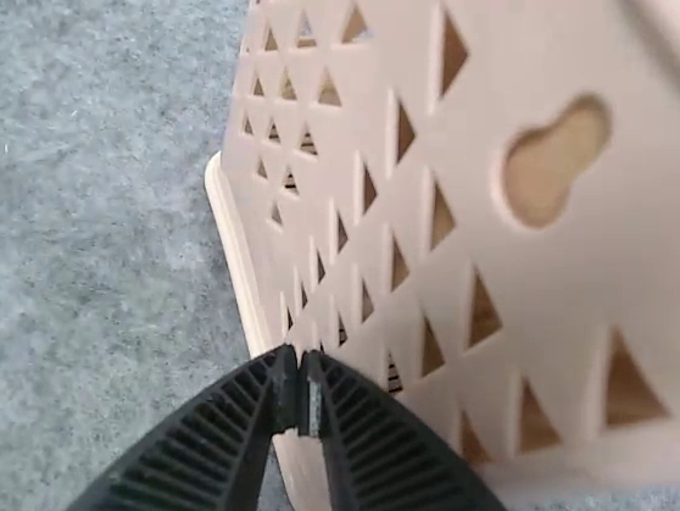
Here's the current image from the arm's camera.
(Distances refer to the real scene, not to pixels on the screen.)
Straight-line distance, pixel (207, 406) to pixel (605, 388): 2.7 inches.
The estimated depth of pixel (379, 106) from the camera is 3.8 inches.
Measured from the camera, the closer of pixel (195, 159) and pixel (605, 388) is pixel (605, 388).
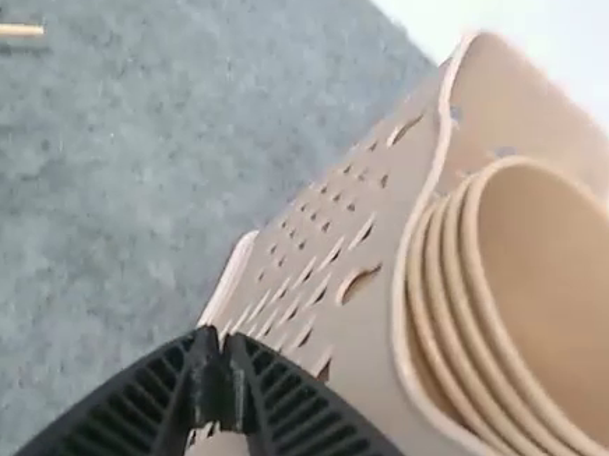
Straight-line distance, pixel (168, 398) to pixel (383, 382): 1.8 inches.
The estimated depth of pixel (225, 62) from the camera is 14.8 inches.
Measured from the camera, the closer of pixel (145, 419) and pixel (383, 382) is pixel (145, 419).
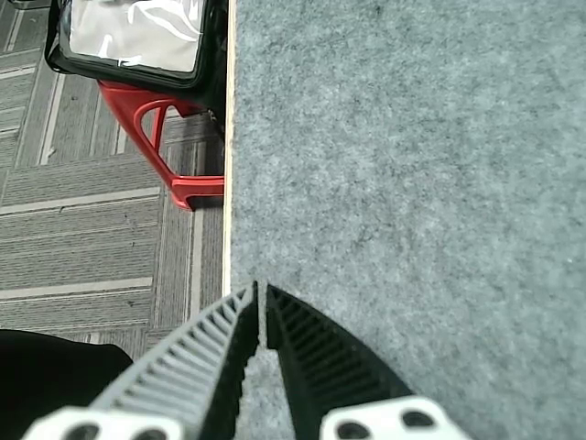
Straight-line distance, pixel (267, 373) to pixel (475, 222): 3.9 inches.
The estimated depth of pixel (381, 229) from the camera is 6.7 inches.
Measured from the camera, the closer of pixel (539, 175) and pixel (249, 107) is pixel (539, 175).
